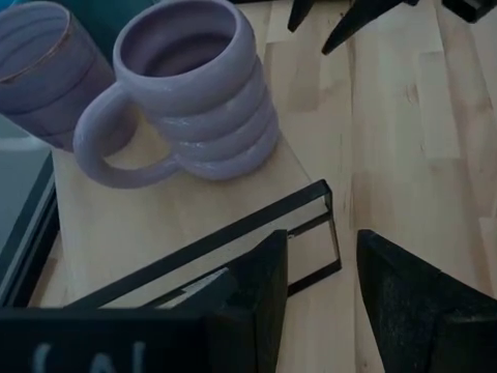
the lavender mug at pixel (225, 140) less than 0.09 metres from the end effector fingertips no
